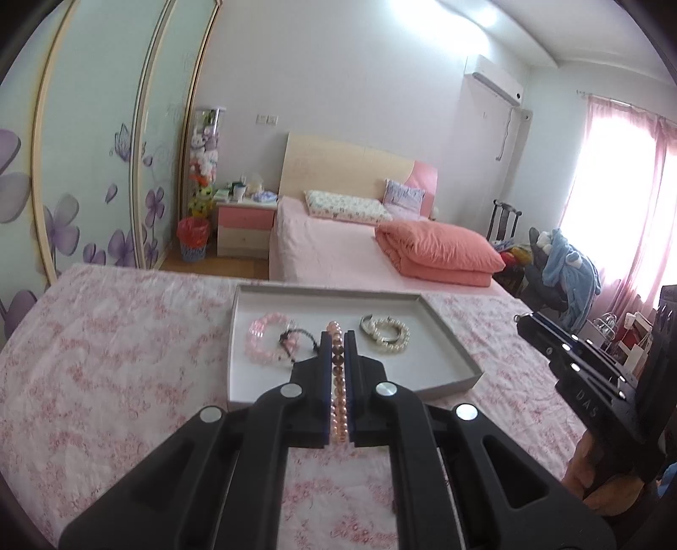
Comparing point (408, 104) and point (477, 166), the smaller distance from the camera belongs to point (408, 104).
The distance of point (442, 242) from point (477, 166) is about 1.88 m.
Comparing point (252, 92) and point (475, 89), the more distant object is point (475, 89).
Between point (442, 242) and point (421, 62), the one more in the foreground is point (442, 242).
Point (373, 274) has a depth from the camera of 1.28 m.
